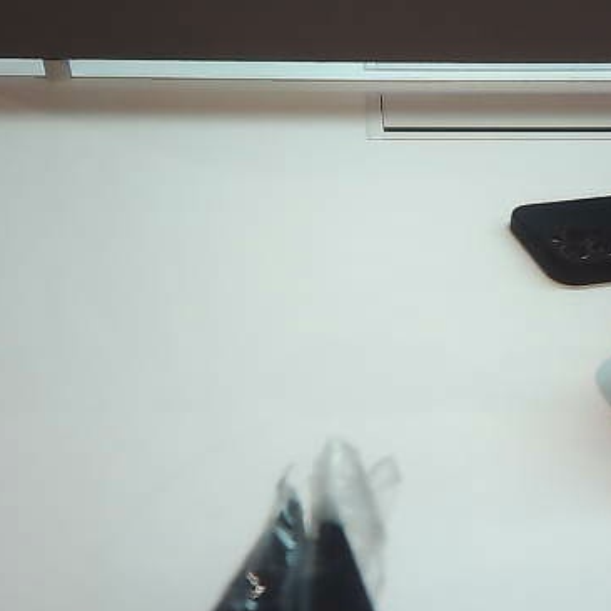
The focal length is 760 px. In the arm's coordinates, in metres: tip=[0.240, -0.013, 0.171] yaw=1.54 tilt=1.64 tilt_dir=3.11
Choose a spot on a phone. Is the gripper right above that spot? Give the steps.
Phone: pixel (590, 241)
Spot straight below the gripper: below the picture
Gap right in the picture ≈ 0.131 m
Gap up in the picture ≈ 0.336 m
Picture right, in the arm's axes = (cos(yaw), sin(yaw)) = (cos(1.54), sin(1.54)) = (0.031, 1.000)
Picture up, in the arm's axes = (-sin(yaw), cos(yaw)) = (-1.000, 0.031)
Move = gap right * picture right + gap up * picture up = 0.131 * (0.031, 1.000) + 0.336 * (-1.000, 0.031) = (-0.332, 0.141) m
Target = tip + move = (0.240, -0.013) + (-0.332, 0.141) = (-0.092, 0.128) m
Distance to move = sqrt((-0.332)^2 + 0.141^2) = 0.361 m
Lined up (within 0.02 m)? 0.361 >= 0.02, so no
